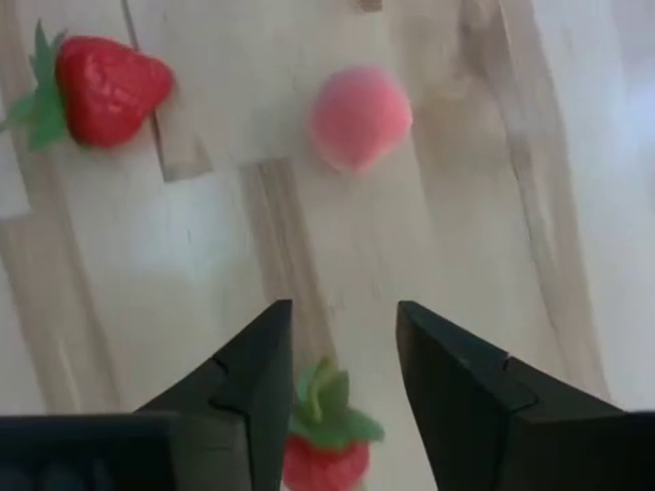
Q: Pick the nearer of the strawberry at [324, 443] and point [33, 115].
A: point [33, 115]
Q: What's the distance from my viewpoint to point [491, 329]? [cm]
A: 16.9cm
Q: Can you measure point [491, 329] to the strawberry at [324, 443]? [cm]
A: 7.5cm
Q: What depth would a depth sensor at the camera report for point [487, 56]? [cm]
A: 16.5cm
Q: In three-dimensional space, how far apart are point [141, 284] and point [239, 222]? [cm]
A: 3.9cm
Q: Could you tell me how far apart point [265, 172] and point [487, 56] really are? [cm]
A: 9.3cm
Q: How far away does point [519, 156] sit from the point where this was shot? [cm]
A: 16.8cm
